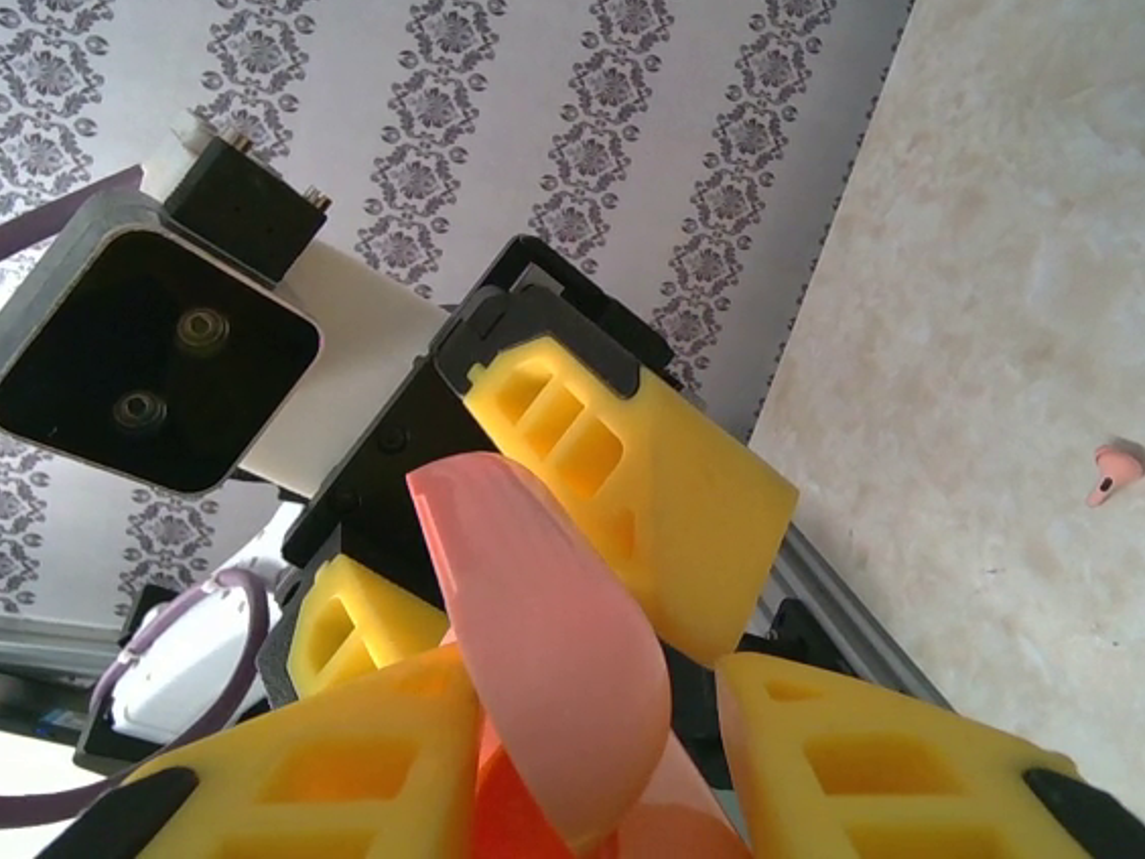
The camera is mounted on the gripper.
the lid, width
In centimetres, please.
1.7 centimeters
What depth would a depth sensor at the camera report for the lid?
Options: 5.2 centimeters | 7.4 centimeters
7.4 centimeters
